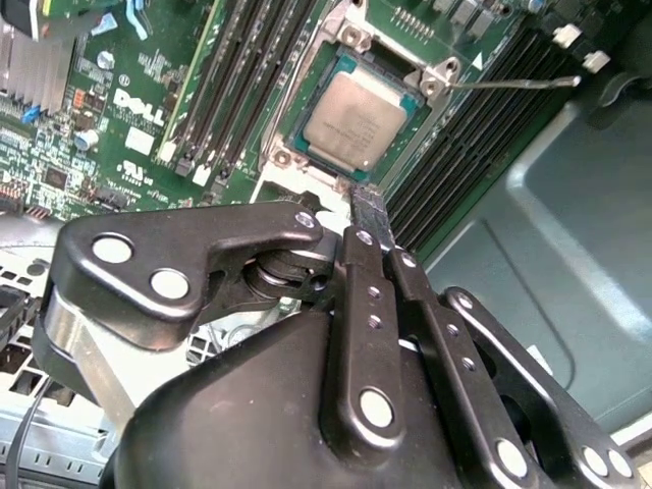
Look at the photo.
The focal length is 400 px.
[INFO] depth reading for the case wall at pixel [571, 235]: 0.178 m
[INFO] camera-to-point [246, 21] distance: 0.183 m
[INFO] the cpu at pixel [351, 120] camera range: 0.205 m
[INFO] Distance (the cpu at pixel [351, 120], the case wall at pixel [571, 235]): 0.116 m
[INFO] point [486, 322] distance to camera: 0.114 m
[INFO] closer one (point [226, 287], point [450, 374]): point [450, 374]
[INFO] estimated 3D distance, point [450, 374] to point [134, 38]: 0.202 m
